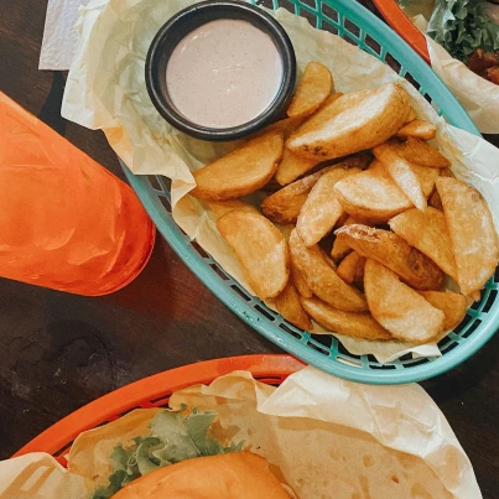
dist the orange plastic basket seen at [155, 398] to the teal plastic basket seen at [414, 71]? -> My estimate is 7.3 inches.
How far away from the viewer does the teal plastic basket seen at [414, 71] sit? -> Its depth is about 17.7 inches.
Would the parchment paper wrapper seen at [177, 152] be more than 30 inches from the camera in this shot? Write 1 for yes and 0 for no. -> 0
